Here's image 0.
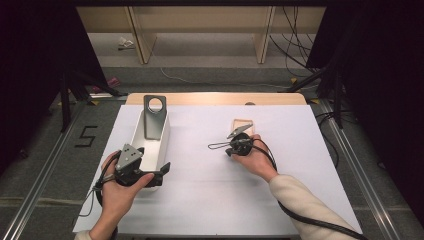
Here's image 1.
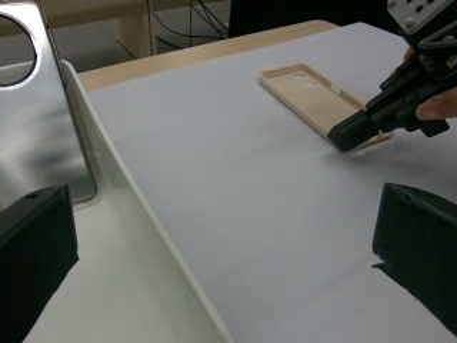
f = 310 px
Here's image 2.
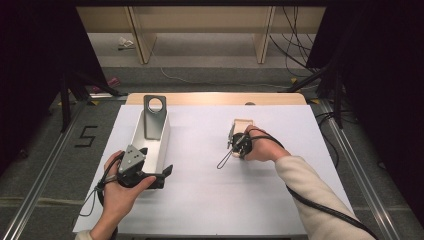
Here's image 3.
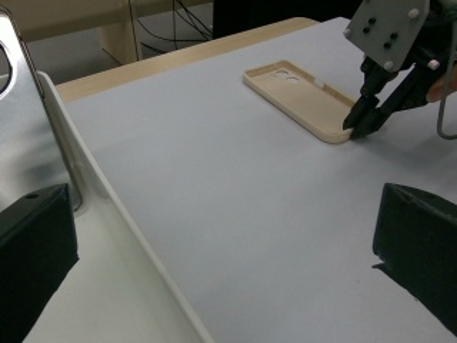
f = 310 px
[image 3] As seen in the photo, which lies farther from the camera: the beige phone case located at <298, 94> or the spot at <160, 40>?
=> the spot at <160, 40>
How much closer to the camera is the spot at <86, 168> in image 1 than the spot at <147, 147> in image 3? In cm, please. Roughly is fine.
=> 7 cm
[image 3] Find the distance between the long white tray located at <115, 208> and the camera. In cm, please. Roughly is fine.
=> approx. 15 cm
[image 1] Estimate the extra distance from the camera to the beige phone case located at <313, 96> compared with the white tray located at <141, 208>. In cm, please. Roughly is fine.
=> approx. 27 cm
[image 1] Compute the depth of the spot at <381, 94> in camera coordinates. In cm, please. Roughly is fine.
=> approx. 29 cm
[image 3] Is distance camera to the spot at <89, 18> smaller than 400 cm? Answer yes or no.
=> yes
